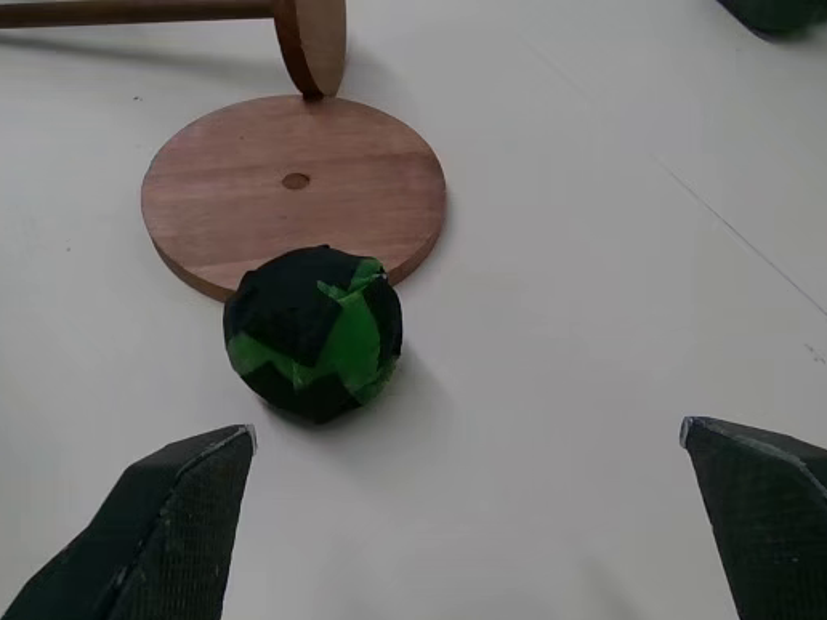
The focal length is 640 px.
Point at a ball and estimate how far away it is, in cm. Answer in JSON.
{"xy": [314, 334], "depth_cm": 19.3}
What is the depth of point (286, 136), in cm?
31.6
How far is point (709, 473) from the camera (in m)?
0.095
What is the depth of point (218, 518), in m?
0.086
